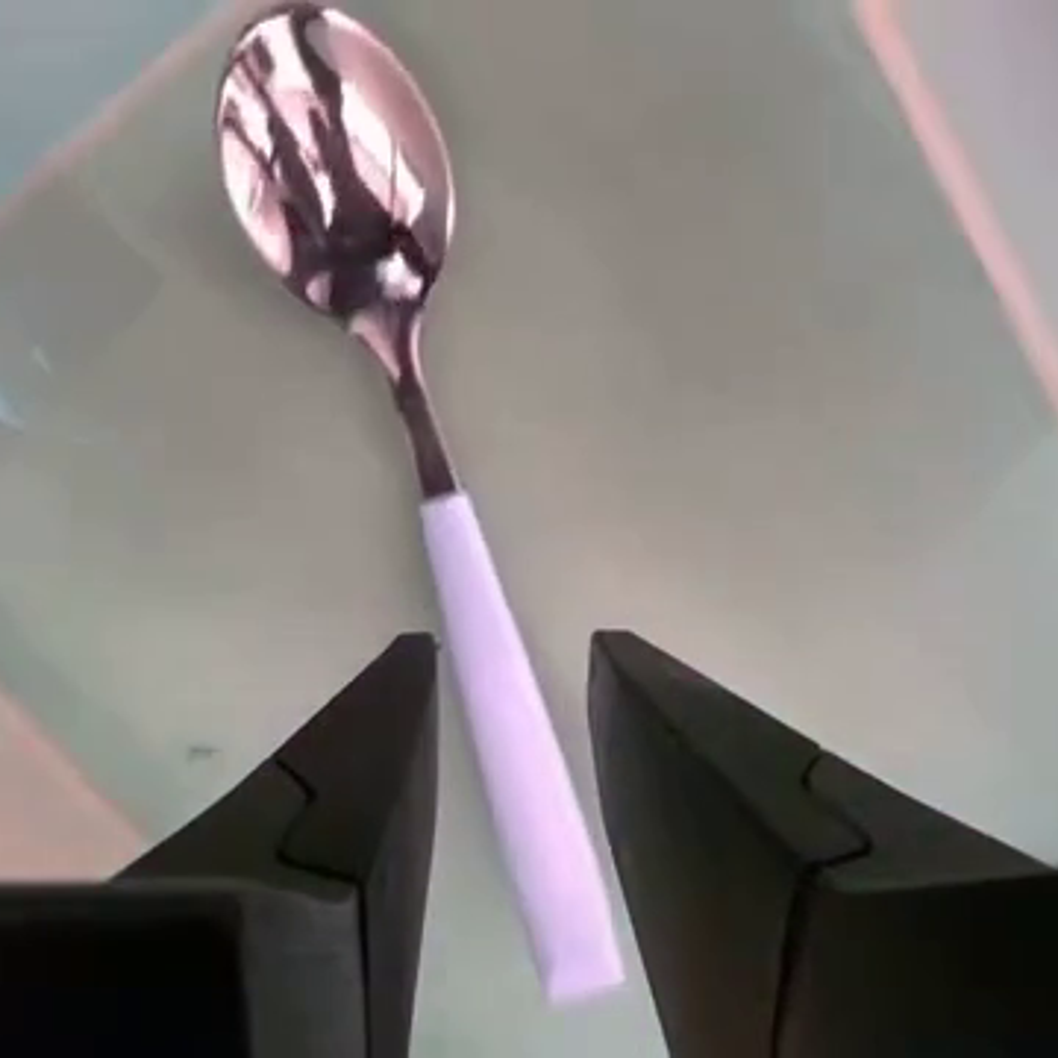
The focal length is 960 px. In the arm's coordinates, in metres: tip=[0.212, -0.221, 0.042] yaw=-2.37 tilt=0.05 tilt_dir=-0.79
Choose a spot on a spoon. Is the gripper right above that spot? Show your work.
Spoon: pixel (333, 148)
Spot straight below the gripper: (510, 551)
Error right in the image ≈ -0.024 m
Error up in the image ≈ 0.060 m
Image right, in the arm's axes = (cos(yaw), sin(yaw)) = (cos(-2.37), sin(-2.37)) = (-0.717, -0.697)
Image up, in the arm's axes = (-sin(yaw), cos(yaw)) = (0.697, -0.717)
Move = error right * image right + error up * image up = -0.024 * (-0.717, -0.697) + 0.060 * (0.697, -0.717) = (0.059, -0.026) m
Target = tip + move = (0.212, -0.221) + (0.059, -0.026) = (0.271, -0.247) m
Length of the move = sqrt(0.059^2 + (-0.026)^2) = 0.064 m
Lined up (within 0.02 m)? 0.064 >= 0.02, so no
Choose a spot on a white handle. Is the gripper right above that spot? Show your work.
White handle: pixel (559, 891)
Spot straight below the gripper: (510, 551)
Error right in the image ≈ 0.009 m
Error up in the image ≈ -0.053 m
Image right, in the arm's axes = (cos(yaw), sin(yaw)) = (cos(-2.37), sin(-2.37)) = (-0.717, -0.697)
Image up, in the arm's axes = (-sin(yaw), cos(yaw)) = (0.697, -0.717)
Move = error right * image right + error up * image up = 0.009 * (-0.717, -0.697) + (-0.053) * (0.697, -0.717) = (-0.043, 0.032) m
Target = tip + move = (0.212, -0.221) + (-0.043, 0.032) = (0.169, -0.189) m
Length of the move = sqrt((-0.043)^2 + 0.032^2) = 0.054 m
Lined up (within 0.02 m)? 0.054 >= 0.02, so no
